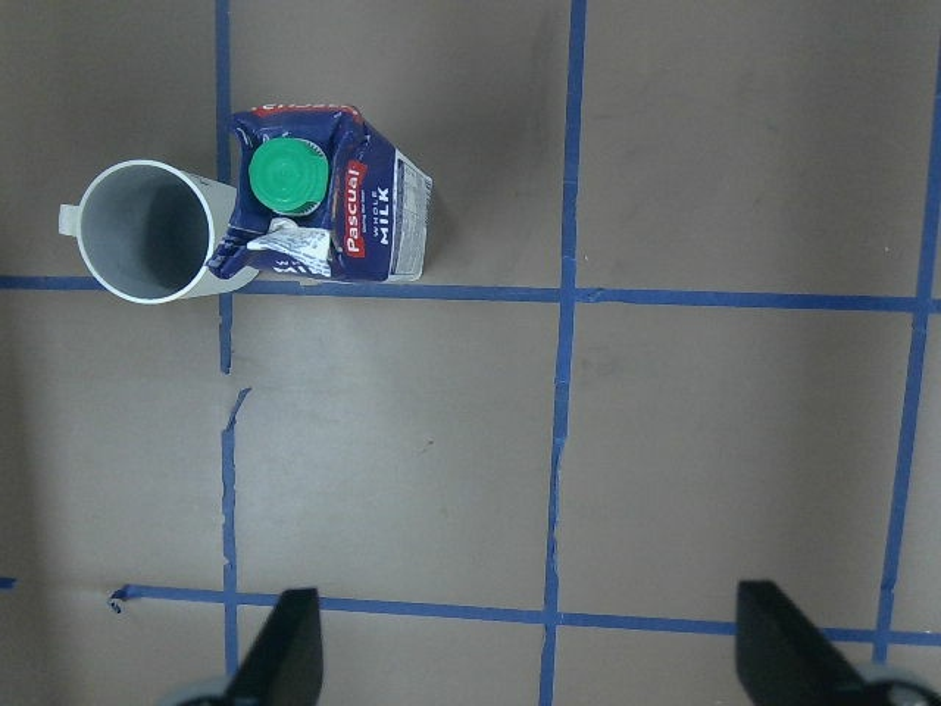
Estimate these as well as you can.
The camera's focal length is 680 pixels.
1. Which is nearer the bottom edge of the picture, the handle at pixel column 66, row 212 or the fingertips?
The fingertips.
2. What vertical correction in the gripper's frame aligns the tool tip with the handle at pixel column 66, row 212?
0.114 metres up.
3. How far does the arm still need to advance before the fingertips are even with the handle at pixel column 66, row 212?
0.260 metres.
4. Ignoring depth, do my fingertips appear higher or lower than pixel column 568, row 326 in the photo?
Lower.
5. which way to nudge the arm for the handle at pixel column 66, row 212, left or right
Left.
